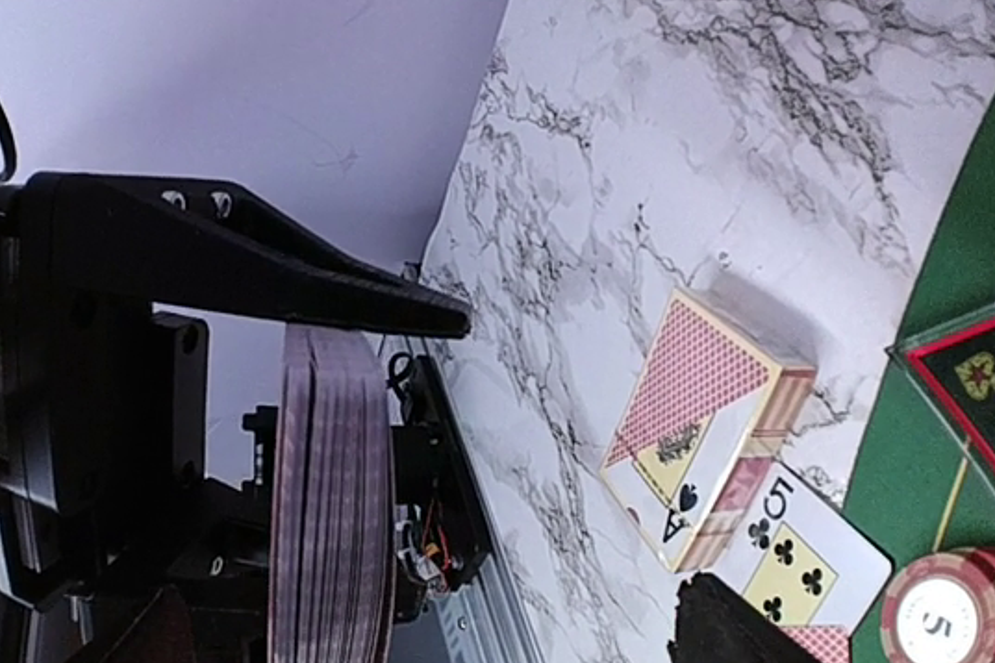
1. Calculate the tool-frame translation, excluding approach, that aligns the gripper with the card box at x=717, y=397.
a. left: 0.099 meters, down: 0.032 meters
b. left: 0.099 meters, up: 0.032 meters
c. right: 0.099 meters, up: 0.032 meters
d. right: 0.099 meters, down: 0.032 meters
d
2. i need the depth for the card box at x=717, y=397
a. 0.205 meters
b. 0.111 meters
a
